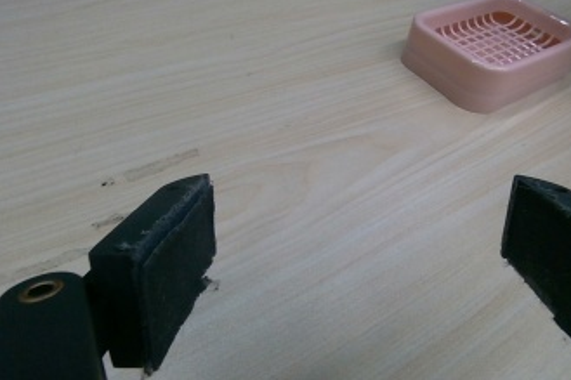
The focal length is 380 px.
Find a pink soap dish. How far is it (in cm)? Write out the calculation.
Position in the image: (490, 47)
Edges: (415, 16), (551, 81)
Span in pixels = √((551 - 415)² + (81 - 16)²) = 151 px
Actual span ≈ 11.4 cm
Depth = focal length · actual span / span in pixels = 380 · 11.4 / 151 = 28.7 cm
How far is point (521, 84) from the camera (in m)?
0.260
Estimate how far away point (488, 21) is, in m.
0.315
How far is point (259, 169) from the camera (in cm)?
21.0
